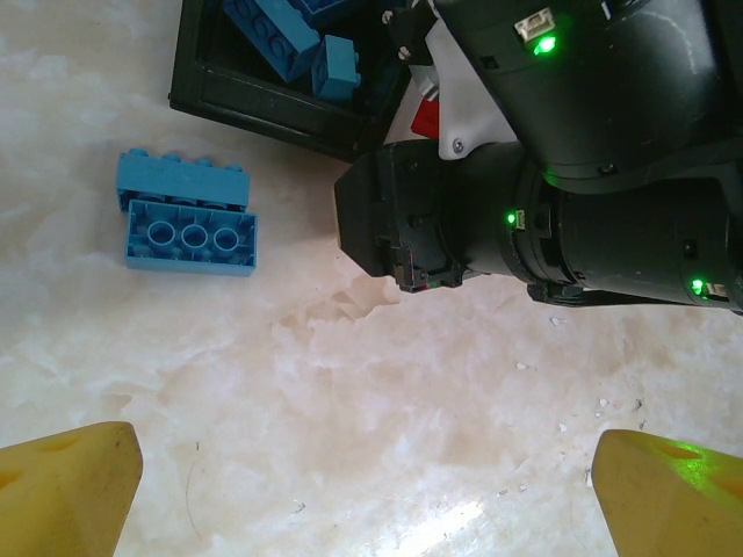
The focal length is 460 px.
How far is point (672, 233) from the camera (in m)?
0.123
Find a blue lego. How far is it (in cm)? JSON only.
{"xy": [337, 78], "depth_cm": 26.5}
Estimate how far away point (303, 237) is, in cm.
28.5
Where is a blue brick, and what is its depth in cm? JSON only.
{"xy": [177, 238], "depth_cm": 23.9}
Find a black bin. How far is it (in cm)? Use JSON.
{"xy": [225, 84], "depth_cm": 23.5}
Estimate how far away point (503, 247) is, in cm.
17.3
